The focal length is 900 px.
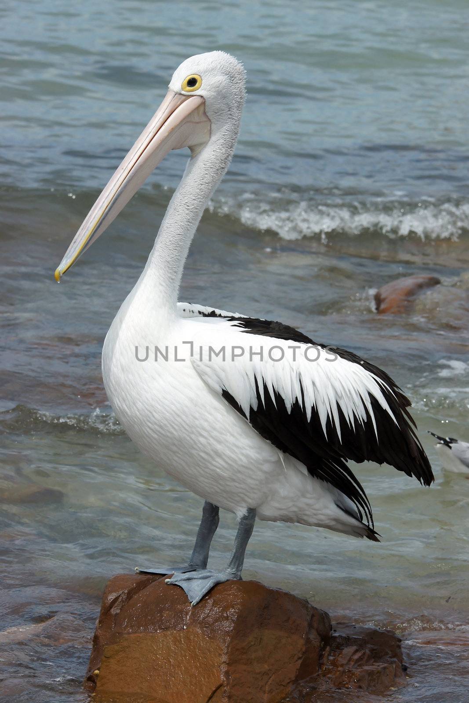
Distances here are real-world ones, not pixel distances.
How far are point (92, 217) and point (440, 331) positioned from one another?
4.52 metres

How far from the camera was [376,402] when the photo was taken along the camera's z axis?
10.5 ft

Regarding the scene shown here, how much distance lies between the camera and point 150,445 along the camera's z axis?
312 cm

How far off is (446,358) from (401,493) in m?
1.96

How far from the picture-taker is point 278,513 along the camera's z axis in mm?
3279

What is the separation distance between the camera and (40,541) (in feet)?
13.5

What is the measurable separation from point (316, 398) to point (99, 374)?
3168 millimetres

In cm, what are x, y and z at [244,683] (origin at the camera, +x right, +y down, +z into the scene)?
(3, 110, 300)

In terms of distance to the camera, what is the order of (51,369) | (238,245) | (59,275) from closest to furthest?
(59,275) → (51,369) → (238,245)

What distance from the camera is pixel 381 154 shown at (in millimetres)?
12117

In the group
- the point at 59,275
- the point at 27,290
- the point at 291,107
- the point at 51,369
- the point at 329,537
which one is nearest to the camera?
the point at 59,275

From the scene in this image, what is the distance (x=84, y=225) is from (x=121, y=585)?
4.28 feet

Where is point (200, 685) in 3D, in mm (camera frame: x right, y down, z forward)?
(-114, 1105, 2986)

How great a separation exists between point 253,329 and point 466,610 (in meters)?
1.60

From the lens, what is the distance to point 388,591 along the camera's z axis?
3.90 meters

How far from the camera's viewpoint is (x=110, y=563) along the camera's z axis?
3.99 meters

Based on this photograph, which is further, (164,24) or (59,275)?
(164,24)

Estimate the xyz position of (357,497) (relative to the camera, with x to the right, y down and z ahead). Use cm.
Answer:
(46, 55, 338)

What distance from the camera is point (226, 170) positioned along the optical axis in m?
3.29

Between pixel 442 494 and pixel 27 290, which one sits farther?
pixel 27 290

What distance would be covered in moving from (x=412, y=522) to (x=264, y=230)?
5.72m

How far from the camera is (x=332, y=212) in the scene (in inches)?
403

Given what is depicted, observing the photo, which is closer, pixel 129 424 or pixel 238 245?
pixel 129 424
